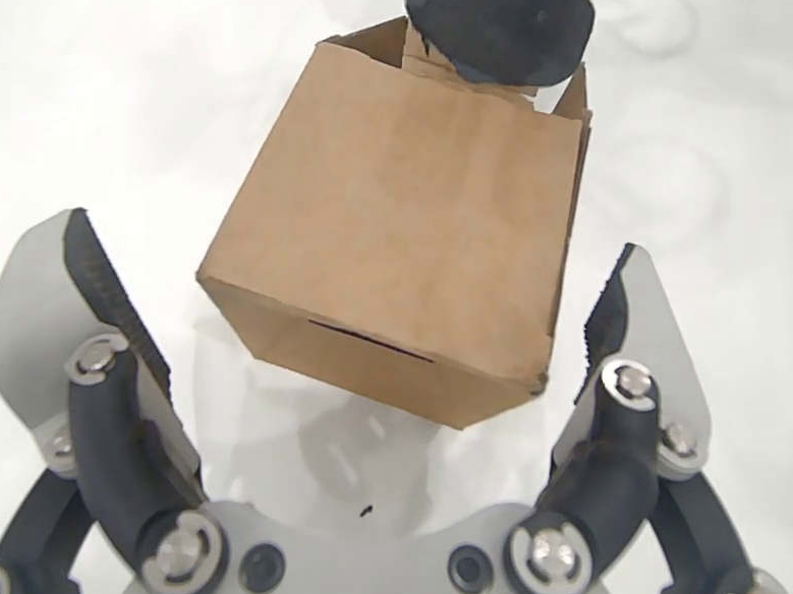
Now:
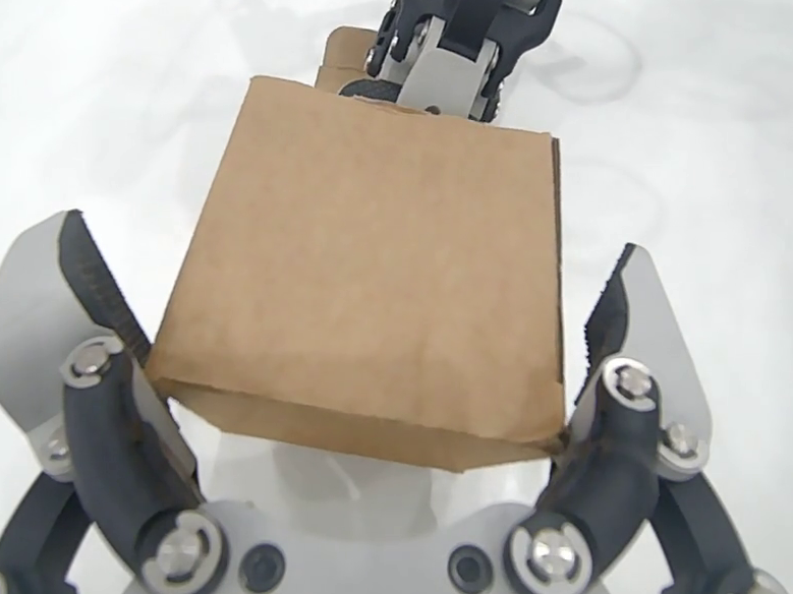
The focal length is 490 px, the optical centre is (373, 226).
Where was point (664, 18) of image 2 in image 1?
[703, 9]
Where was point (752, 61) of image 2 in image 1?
[789, 51]
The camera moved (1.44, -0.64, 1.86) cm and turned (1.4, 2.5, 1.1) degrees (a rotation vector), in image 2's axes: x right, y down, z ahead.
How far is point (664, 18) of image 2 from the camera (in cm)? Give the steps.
Same point in image 1: (703, 9)
Lens distortion: too large to triangulate
Depth by eye ≈ 28.9 cm
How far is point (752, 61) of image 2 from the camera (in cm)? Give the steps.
Same point in image 1: (789, 51)
Lens distortion: too large to triangulate
Depth by eye ≈ 27.8 cm
